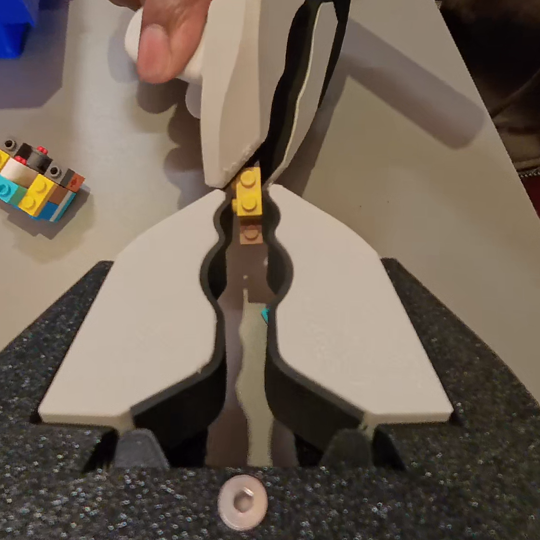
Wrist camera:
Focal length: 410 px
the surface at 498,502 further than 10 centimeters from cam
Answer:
No
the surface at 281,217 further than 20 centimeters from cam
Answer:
No
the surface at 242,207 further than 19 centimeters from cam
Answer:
No
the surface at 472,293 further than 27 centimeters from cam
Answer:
No
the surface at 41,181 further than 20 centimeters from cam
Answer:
No
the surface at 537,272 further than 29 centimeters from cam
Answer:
No
